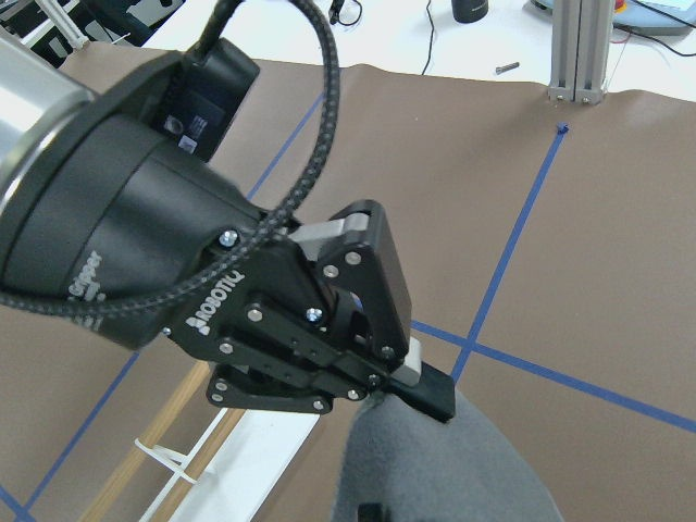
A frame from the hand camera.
<question>Depth to the grey cloth at pixel (446, 458), please.</question>
<answer>Around 0.209 m</answer>
<question>From the point at (622, 157), how far is the grey cloth at pixel (446, 458)?</question>
<answer>Around 0.539 m</answer>
<question>Along the viewing direction, how far away is the point at (385, 449)?</question>
<answer>Around 0.209 m</answer>
<question>am i right that the point at (532, 58) is further from camera than the point at (199, 307)
Yes or no?</question>
<answer>Yes</answer>
<question>Which is at less depth: the point at (550, 88) or the point at (488, 44)?</question>
<answer>The point at (550, 88)</answer>
<question>please estimate depth for the point at (431, 507)</question>
<answer>Around 0.186 m</answer>
<question>Tell me how far into the scene the point at (622, 157) sits, measured from the camera.</question>
<answer>Around 0.611 m</answer>
